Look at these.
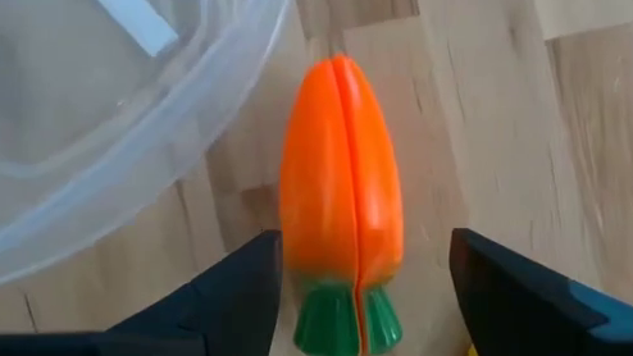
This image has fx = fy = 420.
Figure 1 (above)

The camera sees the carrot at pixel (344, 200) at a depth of 11.3 centimeters.
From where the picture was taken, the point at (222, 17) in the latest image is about 15.1 centimeters away.
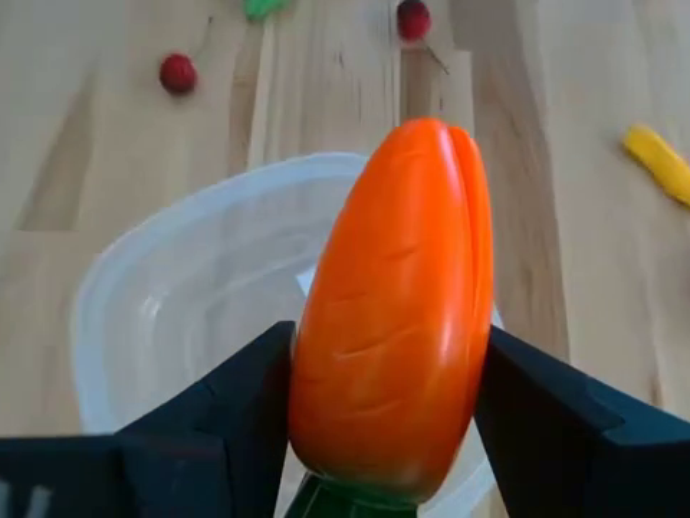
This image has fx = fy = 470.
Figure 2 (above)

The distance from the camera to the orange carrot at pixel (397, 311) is 8.3 centimeters.
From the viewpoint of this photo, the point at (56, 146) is 27.6 centimeters away.
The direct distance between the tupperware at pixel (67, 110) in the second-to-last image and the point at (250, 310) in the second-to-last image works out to 11.5 centimeters.
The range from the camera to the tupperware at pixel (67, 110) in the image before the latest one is 14.9 centimeters.
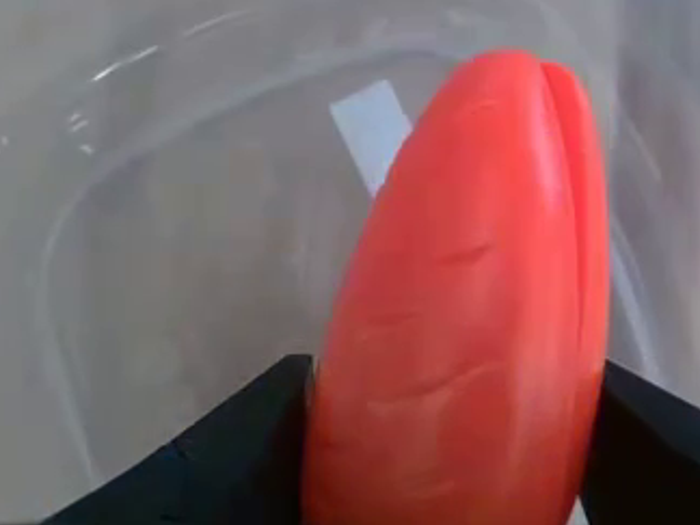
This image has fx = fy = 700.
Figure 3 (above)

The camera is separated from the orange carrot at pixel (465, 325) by 8.1 centimeters.
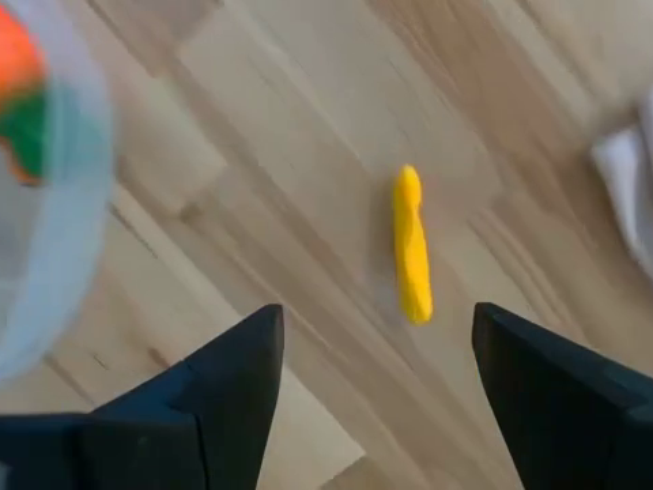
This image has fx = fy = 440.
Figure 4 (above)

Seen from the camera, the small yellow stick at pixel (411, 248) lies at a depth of 18.5 centimeters.
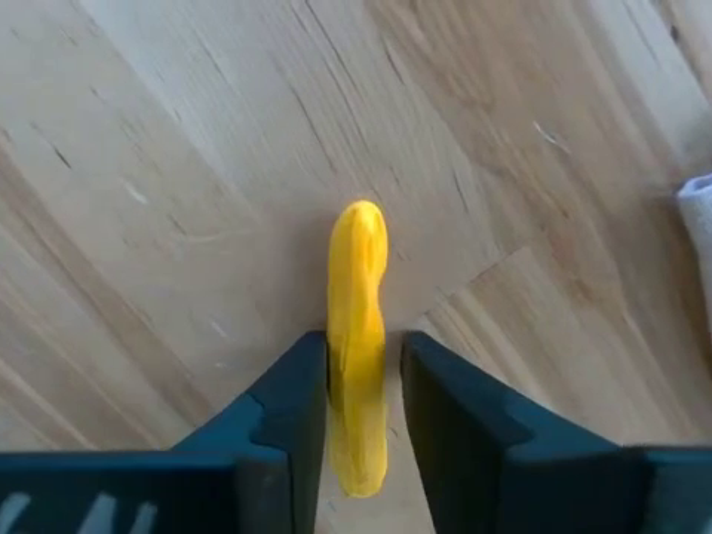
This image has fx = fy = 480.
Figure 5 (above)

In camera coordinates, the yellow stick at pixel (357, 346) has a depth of 10.1 centimeters.
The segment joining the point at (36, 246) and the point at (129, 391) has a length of 3.9 centimeters.
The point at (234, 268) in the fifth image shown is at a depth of 10.5 centimeters.
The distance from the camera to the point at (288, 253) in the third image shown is 13.0 centimeters.
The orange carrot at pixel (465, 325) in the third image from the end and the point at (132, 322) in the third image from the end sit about 7.5 centimeters from each other.
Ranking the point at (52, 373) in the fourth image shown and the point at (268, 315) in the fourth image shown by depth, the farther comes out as the point at (52, 373) in the fourth image shown.
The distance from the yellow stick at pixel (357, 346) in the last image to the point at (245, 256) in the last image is 3.1 centimeters.
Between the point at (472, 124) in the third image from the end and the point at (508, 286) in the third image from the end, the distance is 2.2 centimeters.
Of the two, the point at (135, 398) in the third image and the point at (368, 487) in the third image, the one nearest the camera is the point at (368, 487) in the third image.
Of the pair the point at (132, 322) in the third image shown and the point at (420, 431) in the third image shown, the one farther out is the point at (132, 322) in the third image shown.
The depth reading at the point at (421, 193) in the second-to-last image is 19.0 centimeters.
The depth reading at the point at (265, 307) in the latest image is 10.8 centimeters.
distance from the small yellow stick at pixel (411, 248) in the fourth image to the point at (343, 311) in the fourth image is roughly 4.4 centimeters
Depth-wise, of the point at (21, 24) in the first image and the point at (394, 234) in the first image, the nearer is the point at (394, 234) in the first image.
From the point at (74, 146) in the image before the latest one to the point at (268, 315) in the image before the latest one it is 15.5 centimeters.
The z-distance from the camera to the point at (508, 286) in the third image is 8.0 centimeters.
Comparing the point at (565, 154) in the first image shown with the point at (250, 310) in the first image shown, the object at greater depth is the point at (565, 154) in the first image shown.
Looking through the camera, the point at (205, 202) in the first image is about 15.0 centimeters away.
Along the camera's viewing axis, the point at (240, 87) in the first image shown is 15.1 centimeters out.
